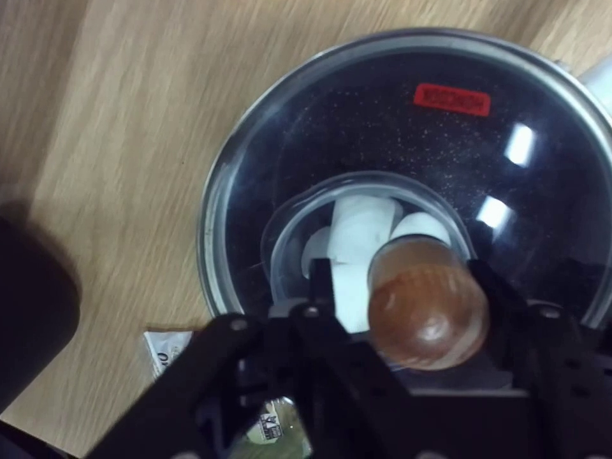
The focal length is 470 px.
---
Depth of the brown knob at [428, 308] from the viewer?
0.134 meters.

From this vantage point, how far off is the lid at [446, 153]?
0.180 meters.

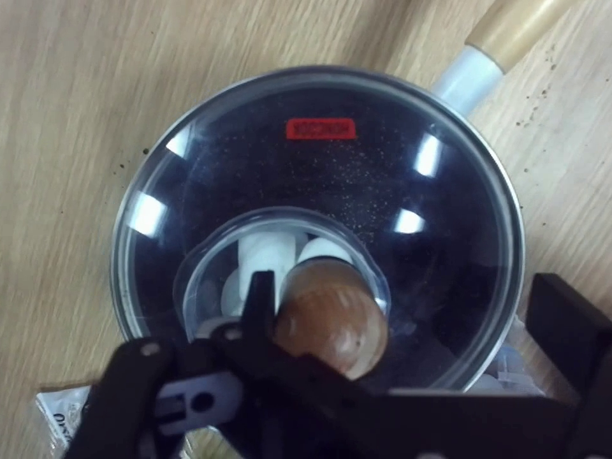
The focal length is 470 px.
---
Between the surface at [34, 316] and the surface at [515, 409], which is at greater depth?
The surface at [34, 316].

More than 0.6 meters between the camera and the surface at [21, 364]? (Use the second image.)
Nope.

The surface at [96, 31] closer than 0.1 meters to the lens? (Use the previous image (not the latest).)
Nope.

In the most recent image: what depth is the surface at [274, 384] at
0.091 meters.

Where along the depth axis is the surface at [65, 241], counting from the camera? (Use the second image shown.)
0.272 meters.

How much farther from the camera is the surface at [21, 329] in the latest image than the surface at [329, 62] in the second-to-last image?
0.109 meters.

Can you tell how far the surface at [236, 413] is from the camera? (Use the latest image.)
0.116 meters.

